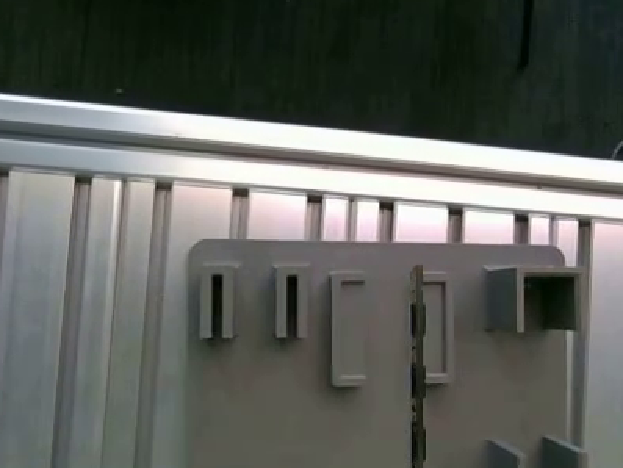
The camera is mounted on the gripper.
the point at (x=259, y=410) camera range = 318 millimetres
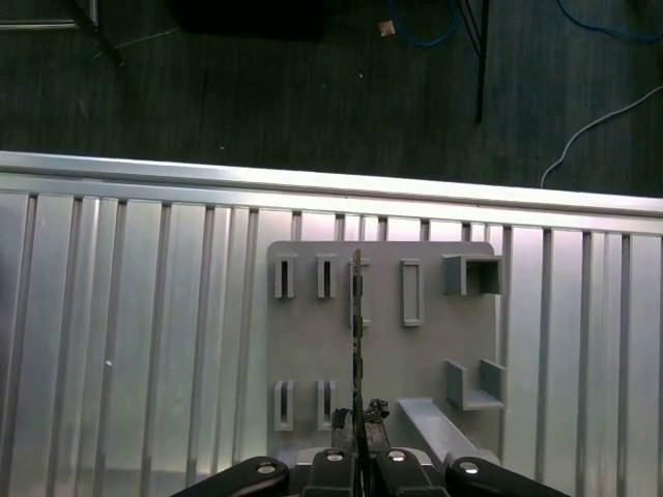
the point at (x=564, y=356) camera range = 382 millimetres
